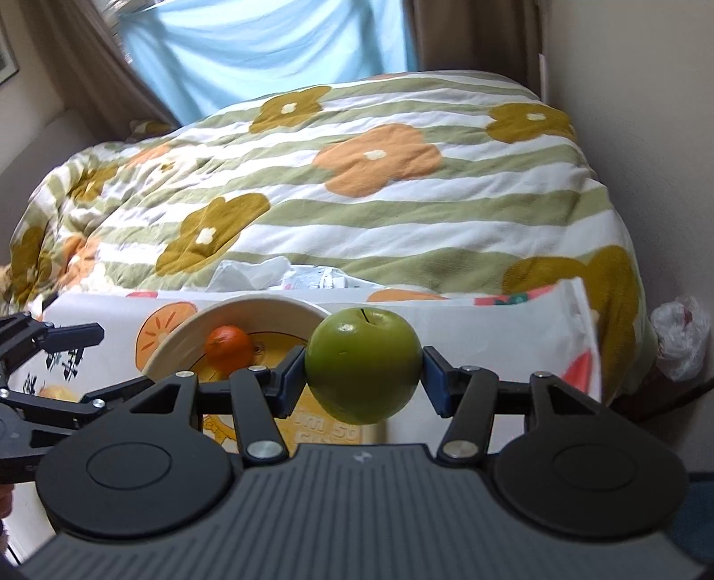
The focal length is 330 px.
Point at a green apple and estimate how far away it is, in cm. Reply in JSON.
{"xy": [364, 366], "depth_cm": 11.6}
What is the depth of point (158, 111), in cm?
131.1
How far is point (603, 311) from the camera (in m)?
0.368
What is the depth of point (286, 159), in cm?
77.7
